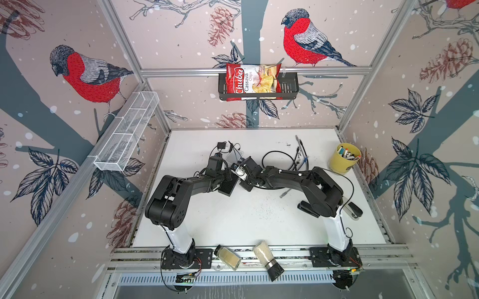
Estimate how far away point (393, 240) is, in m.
0.835
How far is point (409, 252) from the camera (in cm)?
76.5
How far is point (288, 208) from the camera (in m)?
0.884
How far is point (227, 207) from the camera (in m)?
0.909
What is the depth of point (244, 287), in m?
0.680
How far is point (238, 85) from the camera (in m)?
0.913
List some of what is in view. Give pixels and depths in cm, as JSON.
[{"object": "black looped ethernet cable", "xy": [277, 151], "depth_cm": 111.8}, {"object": "blue ethernet cable", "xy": [305, 159], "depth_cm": 106.7}, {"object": "black power adapter with cable", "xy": [220, 145], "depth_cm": 113.2}, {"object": "red cassava chips bag", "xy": [244, 82], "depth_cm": 91.3}, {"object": "white wire mesh shelf", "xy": [123, 139], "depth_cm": 77.1}, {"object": "glass spice jar", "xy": [231, 259], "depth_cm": 70.8}]
